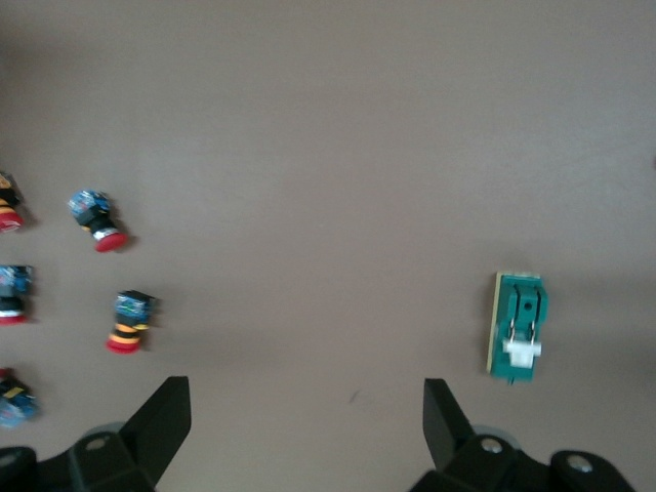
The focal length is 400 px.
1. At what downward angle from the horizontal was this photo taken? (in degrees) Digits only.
83
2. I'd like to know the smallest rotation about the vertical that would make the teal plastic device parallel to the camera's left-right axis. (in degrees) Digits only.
86
